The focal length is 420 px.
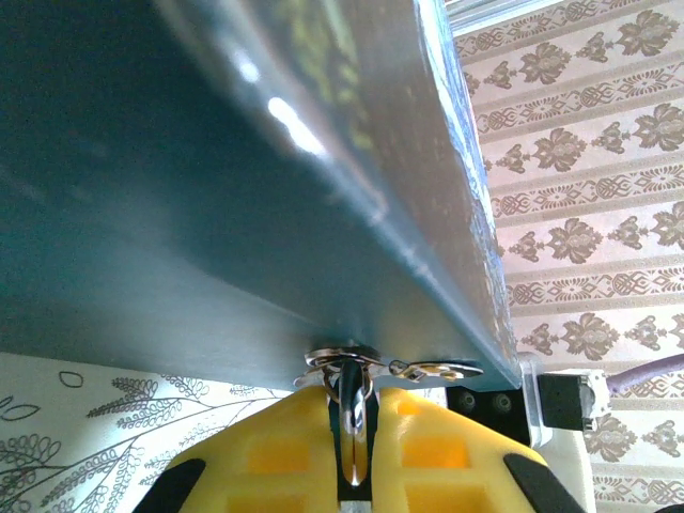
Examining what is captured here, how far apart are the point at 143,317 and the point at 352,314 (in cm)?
3.5

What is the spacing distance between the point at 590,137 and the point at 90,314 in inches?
27.85

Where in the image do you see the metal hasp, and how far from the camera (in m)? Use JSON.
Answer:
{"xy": [353, 364], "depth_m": 0.083}

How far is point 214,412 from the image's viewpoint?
12.1 centimetres

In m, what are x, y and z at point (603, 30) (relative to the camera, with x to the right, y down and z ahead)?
(0.386, -0.339, 0.617)

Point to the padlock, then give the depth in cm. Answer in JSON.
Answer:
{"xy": [353, 429], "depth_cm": 7.5}

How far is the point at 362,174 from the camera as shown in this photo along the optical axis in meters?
0.041

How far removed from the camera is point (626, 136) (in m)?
0.596

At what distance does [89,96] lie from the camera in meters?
0.032

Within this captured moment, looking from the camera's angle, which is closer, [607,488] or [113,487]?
[113,487]

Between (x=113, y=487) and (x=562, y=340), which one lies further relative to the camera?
(x=562, y=340)

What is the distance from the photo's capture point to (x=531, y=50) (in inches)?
25.82

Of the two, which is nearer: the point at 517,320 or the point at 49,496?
the point at 49,496

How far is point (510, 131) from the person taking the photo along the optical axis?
66.1 centimetres

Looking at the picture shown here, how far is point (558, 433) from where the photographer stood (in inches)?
7.05

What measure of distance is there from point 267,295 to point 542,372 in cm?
16.8

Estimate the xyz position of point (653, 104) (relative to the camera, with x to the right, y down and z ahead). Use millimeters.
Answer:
(437, -217, 585)

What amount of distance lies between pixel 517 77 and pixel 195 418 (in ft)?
2.346

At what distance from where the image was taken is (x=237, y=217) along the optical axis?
0.044 metres
